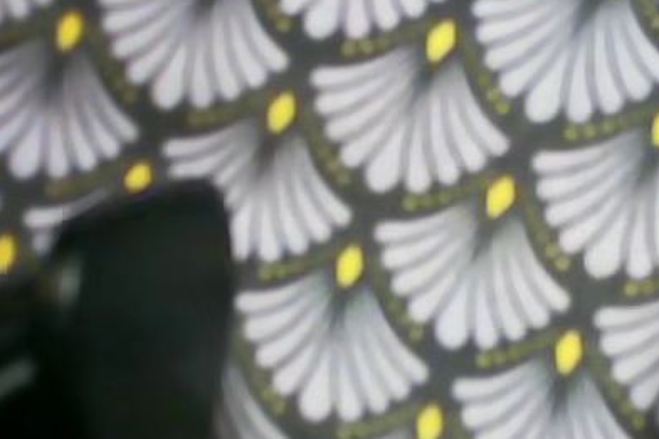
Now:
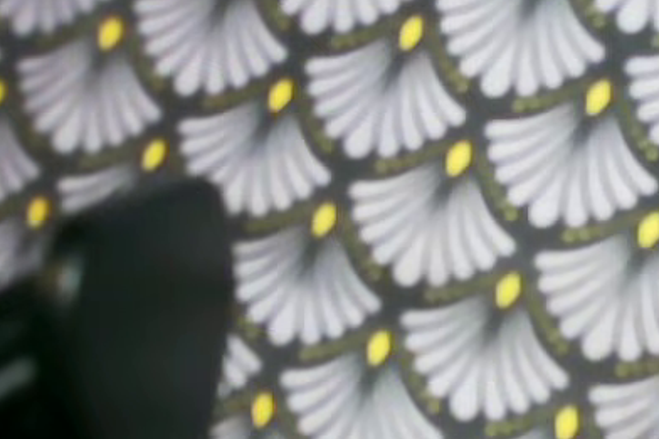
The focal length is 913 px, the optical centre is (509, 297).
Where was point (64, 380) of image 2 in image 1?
on the gripper
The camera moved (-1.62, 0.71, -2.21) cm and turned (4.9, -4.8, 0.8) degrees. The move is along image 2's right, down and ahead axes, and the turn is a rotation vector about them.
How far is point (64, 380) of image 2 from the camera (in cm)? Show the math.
In image 1: it moves with the camera, so can't triangulate
Depth by eye ≈ 7.5 cm
